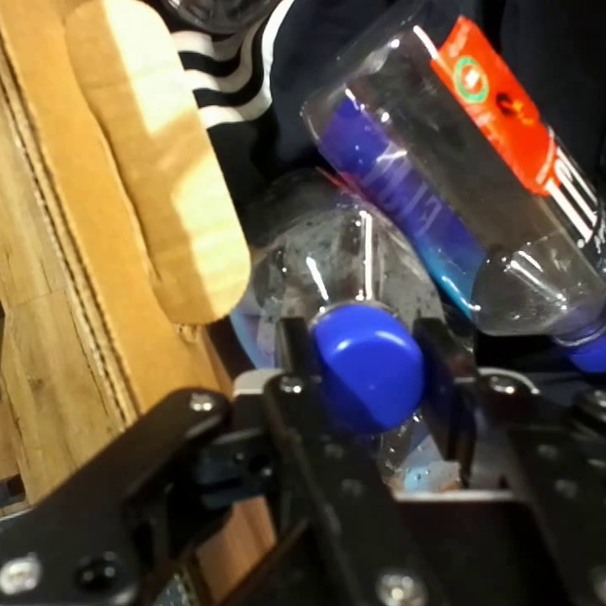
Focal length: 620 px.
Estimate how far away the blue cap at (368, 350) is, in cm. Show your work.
True span ~ 3.2 cm
Edge pixels: (360, 304), (382, 431)
Span in the image = sqrt((382 - 360)**2 + (431 - 304)**2) = 129 px
Depth = focal length * true span / span in the image = 620 * 3.2 / 129 = 15.4 cm
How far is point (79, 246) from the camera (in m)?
0.138
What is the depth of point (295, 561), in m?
0.085
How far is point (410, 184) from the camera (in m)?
0.232
